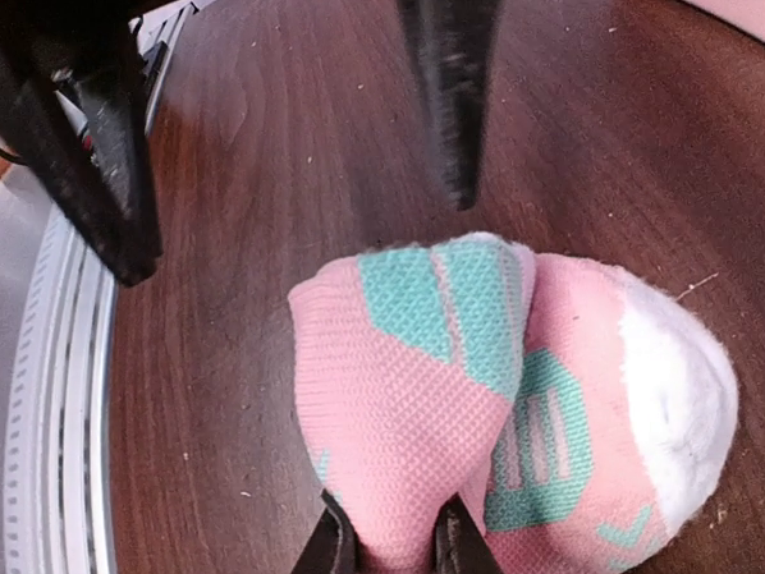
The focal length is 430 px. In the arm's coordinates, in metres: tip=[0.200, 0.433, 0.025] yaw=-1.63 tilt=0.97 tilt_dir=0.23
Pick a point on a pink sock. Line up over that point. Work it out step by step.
Pink sock: pixel (485, 395)
Where the gripper would land: (425, 505)
Error right in the image ~ 0.027 m
Error up in the image ~ 0.022 m
Image right, in the arm's axes = (cos(yaw), sin(yaw)) = (cos(-1.63), sin(-1.63)) = (-0.059, -0.998)
Image up, in the arm's axes = (-sin(yaw), cos(yaw)) = (0.998, -0.059)
Move = error right * image right + error up * image up = 0.027 * (-0.059, -0.998) + 0.022 * (0.998, -0.059) = (0.020, -0.028) m
Goal = tip + move = (0.200, 0.433) + (0.020, -0.028) = (0.220, 0.405) m
Distance to move = sqrt(0.020**2 + (-0.028)**2) = 0.034 m
Already lined up (within 0.02 m)? 0.034 >= 0.02, so no
